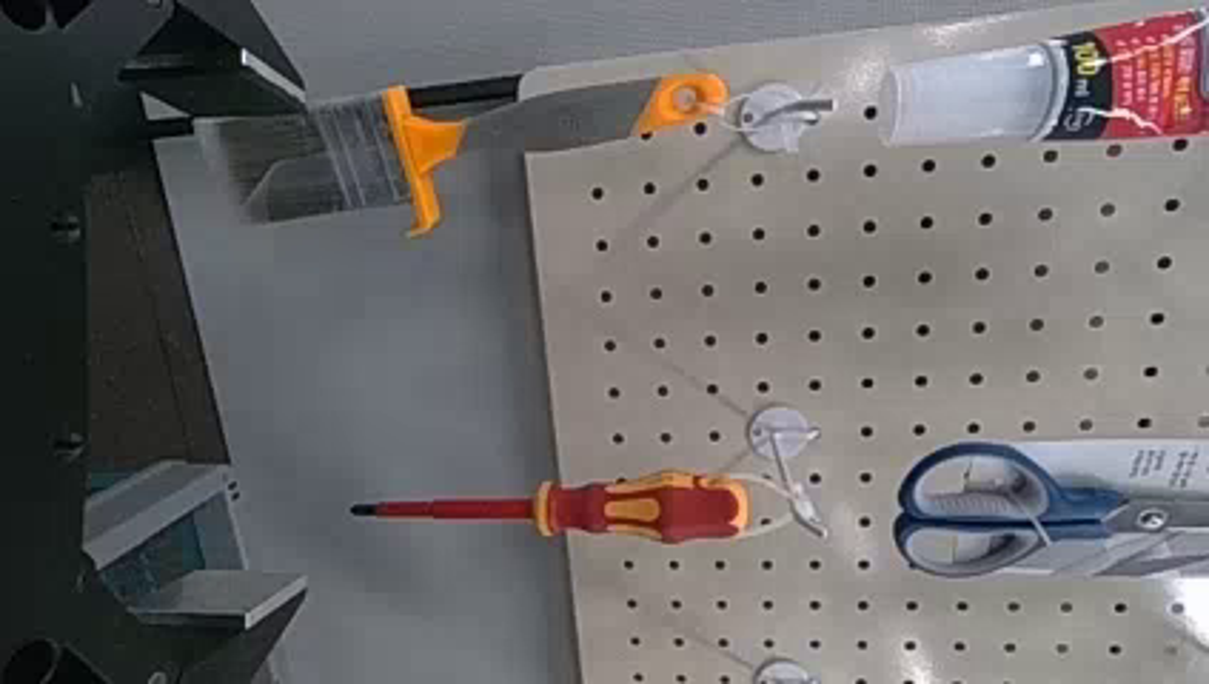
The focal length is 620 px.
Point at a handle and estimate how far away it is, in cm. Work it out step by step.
Location: (674, 505)
Edges: (534, 507), (748, 507)
Apparent span = 748 - 534 = 214 px
Actual span ~ 9.9 cm
Depth = focal length * actual span / apparent span = 620 * 9.9 / 214 = 28.7 cm
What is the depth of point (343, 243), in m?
0.399
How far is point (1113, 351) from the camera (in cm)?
32.6
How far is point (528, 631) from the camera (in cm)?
45.5
